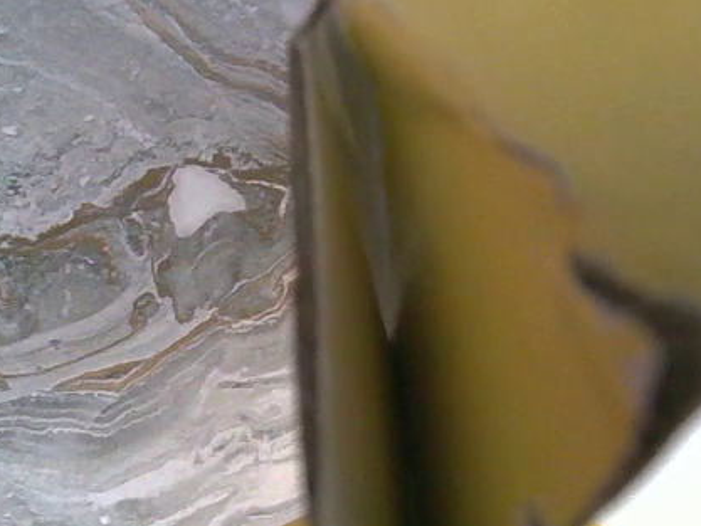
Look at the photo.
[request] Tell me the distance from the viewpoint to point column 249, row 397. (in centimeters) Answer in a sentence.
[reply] The z-distance from the camera to point column 249, row 397 is 20 centimeters.
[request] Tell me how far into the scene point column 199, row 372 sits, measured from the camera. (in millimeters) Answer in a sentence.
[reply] Measured from the camera, point column 199, row 372 is 194 millimeters away.
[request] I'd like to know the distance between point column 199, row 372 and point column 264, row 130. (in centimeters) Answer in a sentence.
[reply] From point column 199, row 372 to point column 264, row 130 it is 7 centimeters.
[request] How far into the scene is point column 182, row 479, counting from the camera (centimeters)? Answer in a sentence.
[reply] Seen from the camera, point column 182, row 479 lies at a depth of 19 centimeters.
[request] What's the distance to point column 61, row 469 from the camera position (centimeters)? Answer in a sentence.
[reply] From where the picture was taken, point column 61, row 469 is about 18 centimeters away.
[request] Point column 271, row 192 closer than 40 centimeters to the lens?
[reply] Yes.
